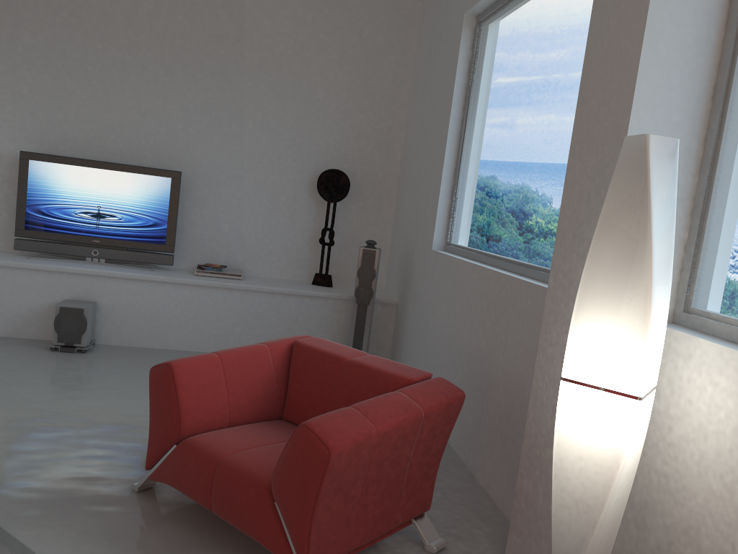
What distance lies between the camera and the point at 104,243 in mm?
5780

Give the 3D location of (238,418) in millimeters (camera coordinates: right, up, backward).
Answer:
(-622, -673, -3037)

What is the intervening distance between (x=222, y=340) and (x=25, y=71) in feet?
9.74

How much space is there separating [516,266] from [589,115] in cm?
135

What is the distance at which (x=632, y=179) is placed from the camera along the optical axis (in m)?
1.81

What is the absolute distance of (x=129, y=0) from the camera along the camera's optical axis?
577 cm

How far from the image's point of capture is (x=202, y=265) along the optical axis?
5.95 meters

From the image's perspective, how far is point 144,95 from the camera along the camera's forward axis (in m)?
5.90

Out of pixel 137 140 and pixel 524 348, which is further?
pixel 137 140

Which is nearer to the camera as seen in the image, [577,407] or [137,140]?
[577,407]

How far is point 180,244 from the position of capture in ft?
20.1

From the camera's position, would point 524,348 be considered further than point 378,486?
Yes

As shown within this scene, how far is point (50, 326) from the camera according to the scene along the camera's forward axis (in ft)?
17.9

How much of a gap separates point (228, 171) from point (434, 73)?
214 cm

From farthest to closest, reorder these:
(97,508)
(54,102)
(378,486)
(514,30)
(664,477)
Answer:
(54,102) > (514,30) > (97,508) > (378,486) > (664,477)

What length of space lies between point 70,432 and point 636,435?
3.08 m

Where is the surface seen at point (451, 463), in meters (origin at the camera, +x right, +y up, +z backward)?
(0.50, -1.13, -3.89)

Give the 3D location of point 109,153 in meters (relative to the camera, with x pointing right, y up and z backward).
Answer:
(-2.40, 1.14, -5.91)

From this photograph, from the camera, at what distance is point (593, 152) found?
2413 mm

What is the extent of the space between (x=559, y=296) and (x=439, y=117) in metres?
3.01

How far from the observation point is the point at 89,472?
10.4 feet

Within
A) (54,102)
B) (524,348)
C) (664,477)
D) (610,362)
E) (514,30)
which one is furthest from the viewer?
(54,102)

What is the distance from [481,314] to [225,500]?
1.95 metres
